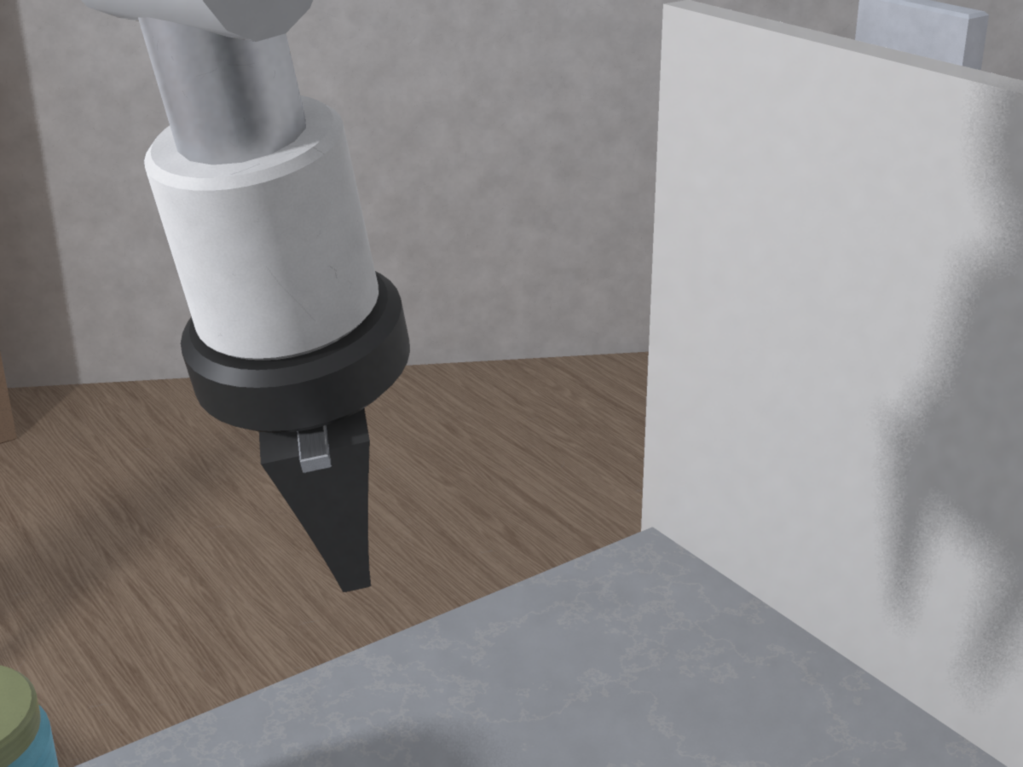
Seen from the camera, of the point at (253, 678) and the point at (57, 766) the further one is the point at (253, 678).
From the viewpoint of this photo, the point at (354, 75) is 262 cm away.
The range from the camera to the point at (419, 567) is 224 cm.
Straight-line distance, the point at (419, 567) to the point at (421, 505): 19 cm.
